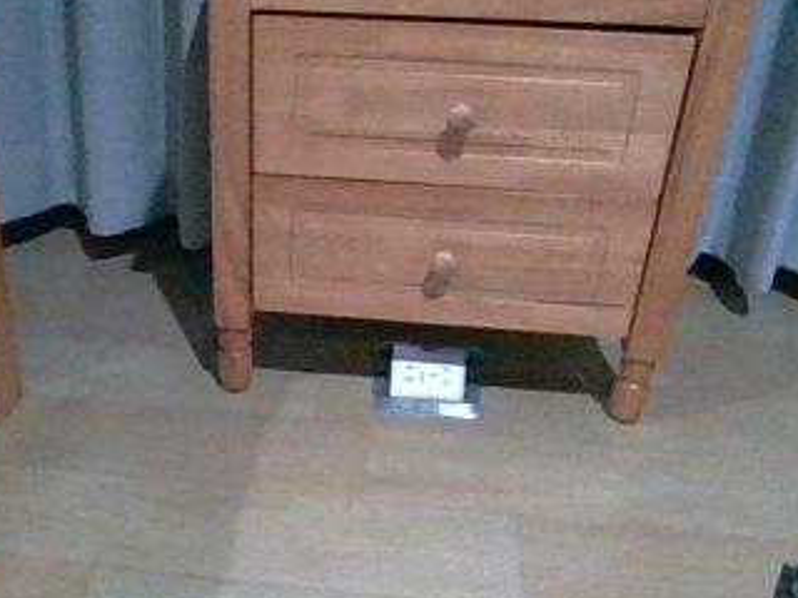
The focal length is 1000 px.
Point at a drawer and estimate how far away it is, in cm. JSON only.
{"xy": [402, 100], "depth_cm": 87.1}
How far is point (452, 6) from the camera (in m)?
0.82
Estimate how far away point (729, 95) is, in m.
0.83
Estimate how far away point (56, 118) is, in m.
1.25
